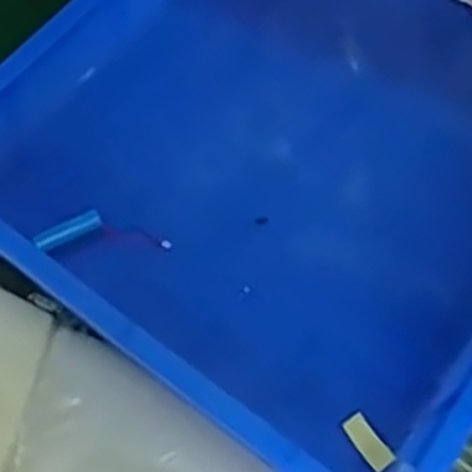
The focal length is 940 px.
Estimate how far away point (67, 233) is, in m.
0.629
